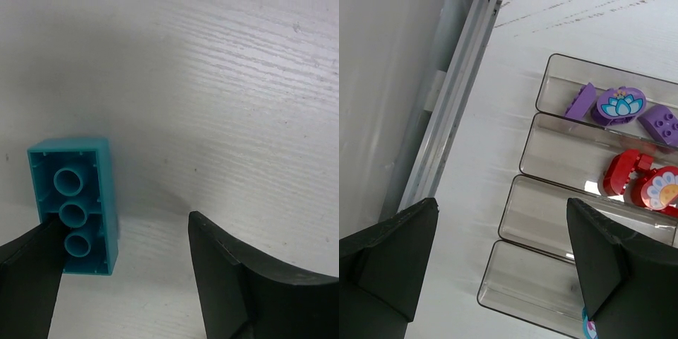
The upturned cyan brick at (73, 216) sits 133 millimetres from the camera.
